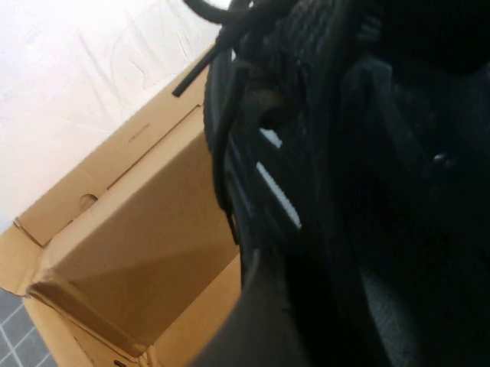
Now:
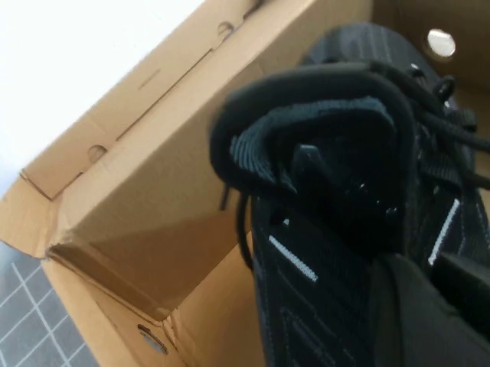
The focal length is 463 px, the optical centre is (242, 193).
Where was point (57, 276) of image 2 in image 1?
[38, 313]
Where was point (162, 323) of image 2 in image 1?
[138, 359]
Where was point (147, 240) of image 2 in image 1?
[125, 278]
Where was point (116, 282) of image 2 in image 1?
[94, 319]
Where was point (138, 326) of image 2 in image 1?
[115, 361]
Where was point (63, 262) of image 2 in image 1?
[43, 300]
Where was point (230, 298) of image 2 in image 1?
[204, 334]
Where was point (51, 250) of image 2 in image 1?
[32, 288]
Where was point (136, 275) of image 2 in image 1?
[114, 312]
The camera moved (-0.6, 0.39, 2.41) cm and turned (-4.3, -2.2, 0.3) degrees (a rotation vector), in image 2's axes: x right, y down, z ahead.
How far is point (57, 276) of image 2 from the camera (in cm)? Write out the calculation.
Same point in image 1: (38, 313)
Lens distortion: small
With the camera's turn undone = (38, 313) rotated by (4.3, 2.2, -0.3) degrees = (63, 276)
Shift in x = 63 − 57 = 6 px, too small to triangulate
Estimated depth ≈ 27.0 cm
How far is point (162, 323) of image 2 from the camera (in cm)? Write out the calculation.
Same point in image 1: (138, 359)
Lens distortion: small
With the camera's turn undone = (138, 359) rotated by (4.3, 2.2, -0.3) degrees = (159, 320)
Shift in x = 159 − 162 = -3 px, too small to triangulate
Estimated depth ≈ 35.8 cm
